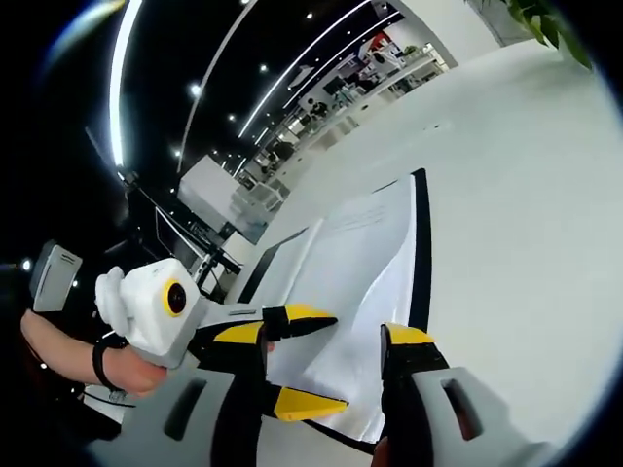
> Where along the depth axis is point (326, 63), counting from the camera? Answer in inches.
155.2 in, roughly.
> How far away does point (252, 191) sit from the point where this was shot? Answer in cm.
Depth: 342.7 cm.
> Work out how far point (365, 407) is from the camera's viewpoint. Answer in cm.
I'd estimate 10.0 cm.
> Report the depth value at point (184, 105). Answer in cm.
Maybe 230.5 cm.
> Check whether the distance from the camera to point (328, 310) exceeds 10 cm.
yes
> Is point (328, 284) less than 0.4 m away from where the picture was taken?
yes
